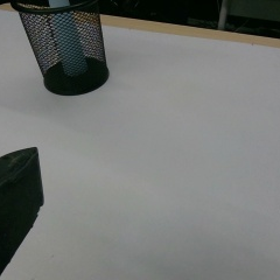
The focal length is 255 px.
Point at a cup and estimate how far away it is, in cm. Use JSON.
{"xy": [70, 55], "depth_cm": 26.6}
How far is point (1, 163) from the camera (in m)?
0.073
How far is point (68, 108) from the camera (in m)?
0.283
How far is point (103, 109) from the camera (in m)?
0.280
